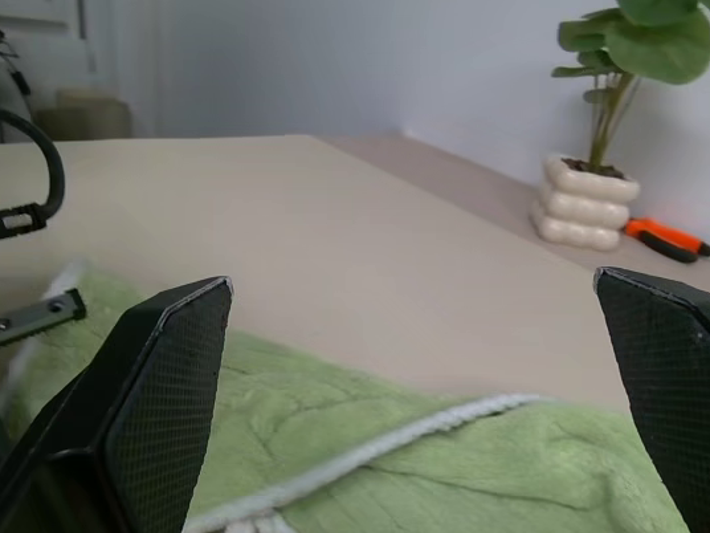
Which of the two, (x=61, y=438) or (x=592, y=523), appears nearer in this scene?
(x=61, y=438)

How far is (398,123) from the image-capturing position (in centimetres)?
86.8

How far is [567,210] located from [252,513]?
1.497ft

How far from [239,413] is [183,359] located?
0.616 ft

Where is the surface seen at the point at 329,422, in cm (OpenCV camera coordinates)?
(-1.2, 7.5, 25.3)

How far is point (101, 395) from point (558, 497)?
227mm

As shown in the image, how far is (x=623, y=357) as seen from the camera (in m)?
0.092

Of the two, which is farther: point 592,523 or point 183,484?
point 592,523

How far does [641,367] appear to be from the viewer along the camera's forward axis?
0.281 feet

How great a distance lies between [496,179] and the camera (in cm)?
76.3

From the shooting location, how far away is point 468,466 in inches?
9.62

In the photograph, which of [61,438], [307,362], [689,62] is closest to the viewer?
[61,438]

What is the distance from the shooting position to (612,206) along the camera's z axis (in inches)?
21.25

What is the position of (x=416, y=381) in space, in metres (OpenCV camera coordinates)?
(0.036, 0.066, 0.302)

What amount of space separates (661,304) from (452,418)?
0.612 feet

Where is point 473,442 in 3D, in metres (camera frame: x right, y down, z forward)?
(0.058, 0.086, 0.254)

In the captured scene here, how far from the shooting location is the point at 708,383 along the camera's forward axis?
69mm

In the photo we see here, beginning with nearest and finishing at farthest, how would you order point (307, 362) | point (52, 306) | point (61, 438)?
point (61, 438) < point (52, 306) < point (307, 362)

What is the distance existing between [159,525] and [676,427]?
0.074 m

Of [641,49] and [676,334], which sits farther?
[641,49]

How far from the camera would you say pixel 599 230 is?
1.801 ft

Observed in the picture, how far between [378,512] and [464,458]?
5.5 centimetres

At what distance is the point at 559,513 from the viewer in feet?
0.750
